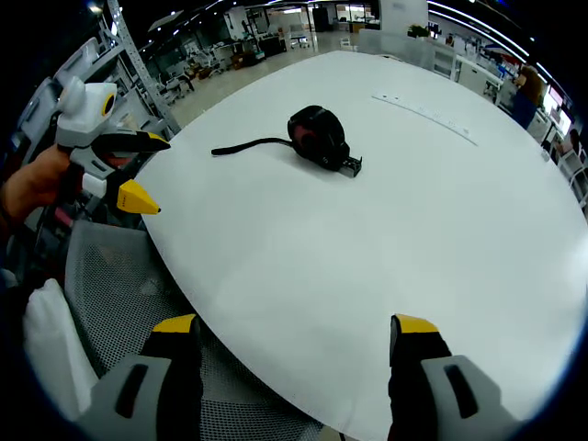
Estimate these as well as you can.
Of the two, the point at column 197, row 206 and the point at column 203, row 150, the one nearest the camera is the point at column 197, row 206.
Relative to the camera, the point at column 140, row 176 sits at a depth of 0.410 m.
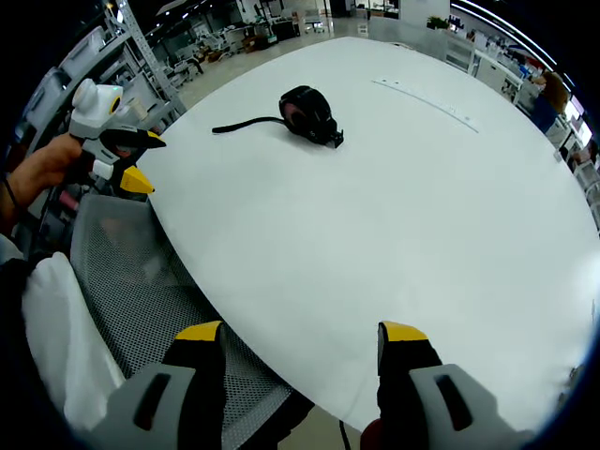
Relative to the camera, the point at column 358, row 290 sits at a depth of 0.205 m.
